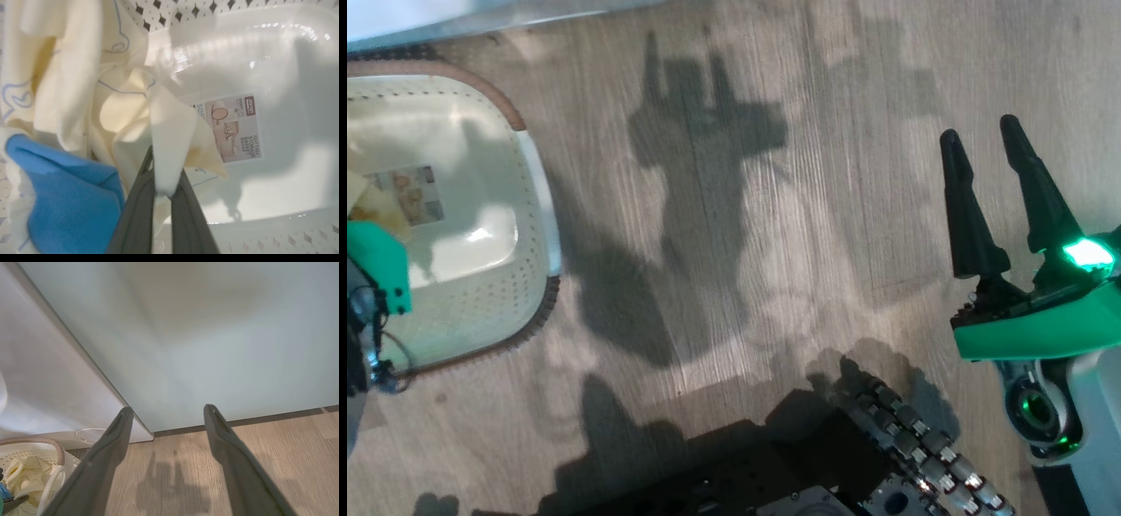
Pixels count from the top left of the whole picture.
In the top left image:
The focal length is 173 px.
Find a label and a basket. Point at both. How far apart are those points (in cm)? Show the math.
Label: at (234, 129), depth ≈ 14.8 cm
Basket: at (308, 169), depth ≈ 14.9 cm
Difference across the image ≈ 7.8 cm
Depth difference = 14.9 − 14.8 = 0.1 cm
Distance = √(difference across the image² + depth difference²) = √(7.8² + 0.1²) = 7.8 cm
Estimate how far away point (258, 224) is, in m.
0.15
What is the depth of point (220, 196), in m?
0.16
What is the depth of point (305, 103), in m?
0.14
